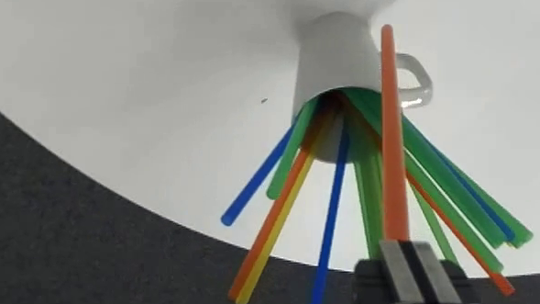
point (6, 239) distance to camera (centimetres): 204
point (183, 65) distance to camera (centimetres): 58
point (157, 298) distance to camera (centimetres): 234
